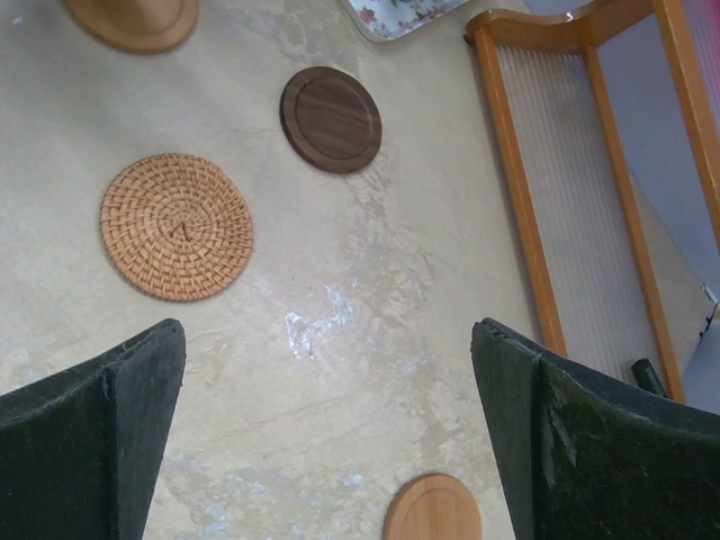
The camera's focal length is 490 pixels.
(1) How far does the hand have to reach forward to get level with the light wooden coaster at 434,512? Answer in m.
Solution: Still 0.011 m.
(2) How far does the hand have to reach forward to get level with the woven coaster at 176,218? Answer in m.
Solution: Still 0.148 m.
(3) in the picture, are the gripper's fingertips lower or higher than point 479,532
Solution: In the picture, the gripper's fingertips appear higher than point 479,532.
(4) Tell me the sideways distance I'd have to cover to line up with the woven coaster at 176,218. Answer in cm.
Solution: Probably 10.1 cm left.
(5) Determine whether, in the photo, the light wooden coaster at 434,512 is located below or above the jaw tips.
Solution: The light wooden coaster at 434,512 appears below the jaw tips in the photo.
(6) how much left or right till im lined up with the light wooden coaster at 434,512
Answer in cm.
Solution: It's 8.0 cm right.
